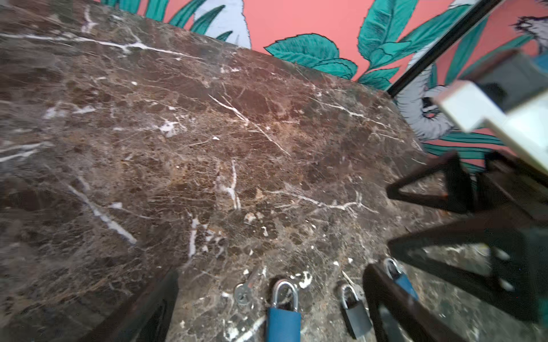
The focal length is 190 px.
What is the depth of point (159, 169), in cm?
23.3
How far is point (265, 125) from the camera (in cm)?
34.8
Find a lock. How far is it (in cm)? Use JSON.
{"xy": [356, 318], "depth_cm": 23.2}
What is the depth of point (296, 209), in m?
0.287
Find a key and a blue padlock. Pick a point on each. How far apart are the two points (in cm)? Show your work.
Key: at (242, 291), depth: about 20.7 cm
Blue padlock: at (284, 319), depth: about 19.7 cm
Difference across the image: about 4.9 cm
Depth difference = 20.7 - 19.7 = 1.0 cm
Total distance = sqrt(difference across the image^2 + depth difference^2) = sqrt(4.9^2 + 1.0^2) = 5.0 cm
